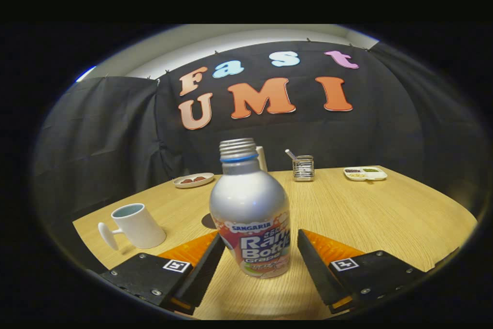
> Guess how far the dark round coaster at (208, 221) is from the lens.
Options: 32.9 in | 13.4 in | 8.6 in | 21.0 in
13.4 in
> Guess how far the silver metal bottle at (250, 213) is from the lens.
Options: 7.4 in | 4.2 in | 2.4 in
4.2 in
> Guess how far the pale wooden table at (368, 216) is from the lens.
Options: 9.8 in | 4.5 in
9.8 in
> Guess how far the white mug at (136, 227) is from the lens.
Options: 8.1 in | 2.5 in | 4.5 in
8.1 in
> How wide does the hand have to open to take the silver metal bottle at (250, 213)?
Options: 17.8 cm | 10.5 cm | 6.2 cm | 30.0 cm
6.2 cm
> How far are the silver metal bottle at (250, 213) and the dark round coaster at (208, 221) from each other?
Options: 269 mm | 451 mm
269 mm
